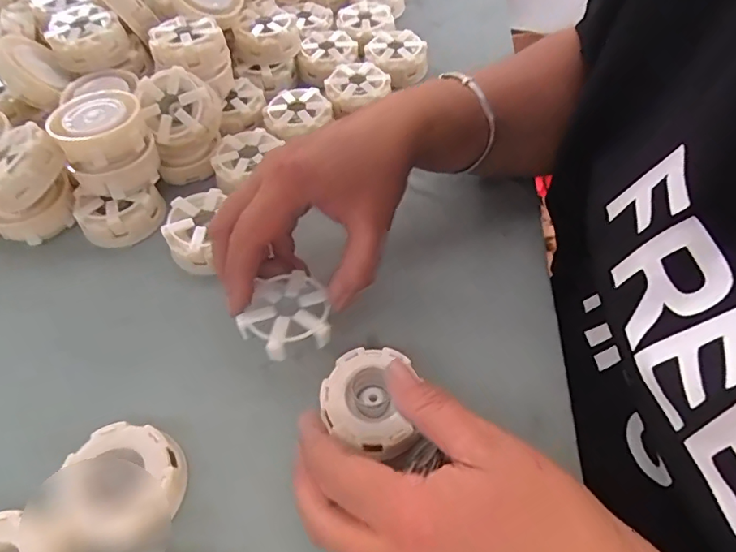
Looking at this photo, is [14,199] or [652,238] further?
[14,199]

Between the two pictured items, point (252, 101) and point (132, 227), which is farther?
point (252, 101)

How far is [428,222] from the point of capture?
38.0 centimetres

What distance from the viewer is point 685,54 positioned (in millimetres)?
251

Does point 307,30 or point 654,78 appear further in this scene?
point 307,30

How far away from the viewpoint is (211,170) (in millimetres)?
411

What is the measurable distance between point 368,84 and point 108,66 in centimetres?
22.2

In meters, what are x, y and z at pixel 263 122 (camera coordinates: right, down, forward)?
(-0.094, -0.137, 0.444)

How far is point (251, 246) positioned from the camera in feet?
0.918

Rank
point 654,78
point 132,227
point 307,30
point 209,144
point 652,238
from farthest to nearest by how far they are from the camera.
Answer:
point 307,30, point 209,144, point 132,227, point 654,78, point 652,238

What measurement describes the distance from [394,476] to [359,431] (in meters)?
0.064

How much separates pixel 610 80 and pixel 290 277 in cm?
23.0

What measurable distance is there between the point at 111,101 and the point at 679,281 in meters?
0.382

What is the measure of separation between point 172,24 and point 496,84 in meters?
0.272

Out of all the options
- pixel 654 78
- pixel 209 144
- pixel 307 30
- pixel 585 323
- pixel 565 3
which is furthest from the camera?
pixel 565 3

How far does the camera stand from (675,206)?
0.746ft

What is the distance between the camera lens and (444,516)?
0.198 meters

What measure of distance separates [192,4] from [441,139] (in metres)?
0.272

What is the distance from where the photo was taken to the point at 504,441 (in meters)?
0.220

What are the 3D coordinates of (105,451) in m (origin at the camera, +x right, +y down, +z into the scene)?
(-0.143, 0.096, 0.270)

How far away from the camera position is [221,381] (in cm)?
32.0

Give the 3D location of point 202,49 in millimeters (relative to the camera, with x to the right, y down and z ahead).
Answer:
(-134, -183, 401)

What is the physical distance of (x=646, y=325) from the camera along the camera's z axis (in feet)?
0.797
